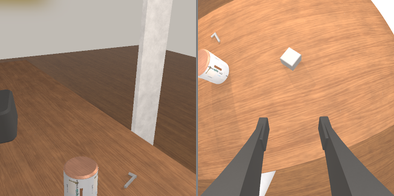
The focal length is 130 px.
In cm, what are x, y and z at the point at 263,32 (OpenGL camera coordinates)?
(-10.5, 21.0, -38.1)

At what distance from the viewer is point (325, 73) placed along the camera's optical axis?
359 mm

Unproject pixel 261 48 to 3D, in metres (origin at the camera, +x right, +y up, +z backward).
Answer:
(-0.105, 0.152, -0.375)

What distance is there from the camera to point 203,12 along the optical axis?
1296 millimetres

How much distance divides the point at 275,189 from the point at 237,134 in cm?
100.9

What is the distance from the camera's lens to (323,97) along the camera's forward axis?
352 millimetres

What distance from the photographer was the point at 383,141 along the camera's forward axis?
1035 mm

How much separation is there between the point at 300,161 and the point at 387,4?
61.1cm

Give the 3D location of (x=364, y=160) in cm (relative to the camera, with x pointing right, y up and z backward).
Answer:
(63.4, -58.4, -102.4)

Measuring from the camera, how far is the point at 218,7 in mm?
1286

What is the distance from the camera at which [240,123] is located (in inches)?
13.91

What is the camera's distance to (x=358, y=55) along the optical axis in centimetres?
36.1

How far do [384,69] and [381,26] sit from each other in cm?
17.9

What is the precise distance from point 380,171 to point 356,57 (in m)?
1.25

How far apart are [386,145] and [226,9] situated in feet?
5.09

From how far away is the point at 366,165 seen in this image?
101.8cm

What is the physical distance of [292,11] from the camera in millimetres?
387
